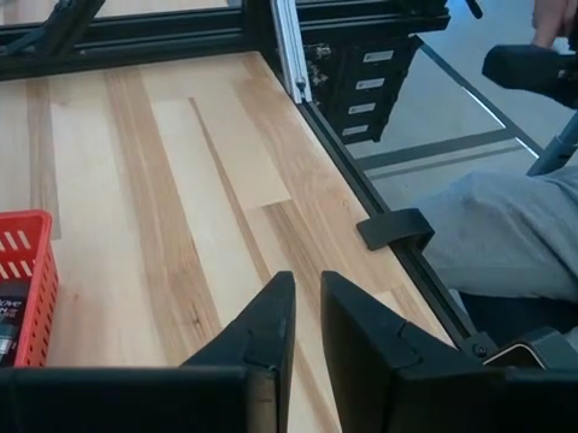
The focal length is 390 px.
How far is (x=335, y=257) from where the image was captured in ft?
0.967

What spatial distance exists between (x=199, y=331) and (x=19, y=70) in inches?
13.07

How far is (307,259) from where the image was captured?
0.954ft

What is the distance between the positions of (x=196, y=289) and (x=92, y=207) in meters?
0.111

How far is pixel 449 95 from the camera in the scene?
1.980 metres

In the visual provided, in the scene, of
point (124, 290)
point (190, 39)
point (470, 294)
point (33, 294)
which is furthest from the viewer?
point (470, 294)

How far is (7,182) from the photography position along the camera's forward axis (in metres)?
0.301

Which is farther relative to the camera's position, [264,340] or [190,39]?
[190,39]

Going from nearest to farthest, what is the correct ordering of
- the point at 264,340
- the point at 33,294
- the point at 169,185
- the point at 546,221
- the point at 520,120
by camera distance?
the point at 264,340
the point at 33,294
the point at 169,185
the point at 546,221
the point at 520,120

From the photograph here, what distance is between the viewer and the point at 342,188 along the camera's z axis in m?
0.340

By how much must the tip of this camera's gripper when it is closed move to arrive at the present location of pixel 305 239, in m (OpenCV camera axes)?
(0.006, -0.002, 0.191)

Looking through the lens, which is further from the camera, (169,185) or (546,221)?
(546,221)

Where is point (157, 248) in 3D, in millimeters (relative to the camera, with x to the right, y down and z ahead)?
(-96, 23, 280)

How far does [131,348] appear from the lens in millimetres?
235

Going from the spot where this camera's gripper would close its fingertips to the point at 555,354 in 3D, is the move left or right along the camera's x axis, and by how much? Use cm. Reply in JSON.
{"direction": "right", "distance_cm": 13.4}

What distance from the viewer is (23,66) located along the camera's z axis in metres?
0.376

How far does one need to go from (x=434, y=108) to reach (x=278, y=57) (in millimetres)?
1638

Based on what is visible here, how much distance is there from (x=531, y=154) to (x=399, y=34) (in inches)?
60.39

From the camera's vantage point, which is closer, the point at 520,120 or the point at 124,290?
the point at 124,290

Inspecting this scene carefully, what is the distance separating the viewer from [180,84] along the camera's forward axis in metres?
0.407

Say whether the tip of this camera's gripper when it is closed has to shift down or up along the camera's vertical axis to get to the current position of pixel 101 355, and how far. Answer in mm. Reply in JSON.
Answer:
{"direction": "down", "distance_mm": 64}

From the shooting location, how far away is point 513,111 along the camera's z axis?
1.936 meters

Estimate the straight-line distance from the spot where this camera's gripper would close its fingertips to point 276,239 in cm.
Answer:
18.9

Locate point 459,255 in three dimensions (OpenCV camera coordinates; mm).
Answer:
(275, 64, 637)

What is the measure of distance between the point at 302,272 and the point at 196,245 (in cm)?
8.0

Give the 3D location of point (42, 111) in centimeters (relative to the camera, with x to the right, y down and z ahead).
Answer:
(-23.2, -9.9, 35.7)

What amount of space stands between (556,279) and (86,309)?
2.165 feet
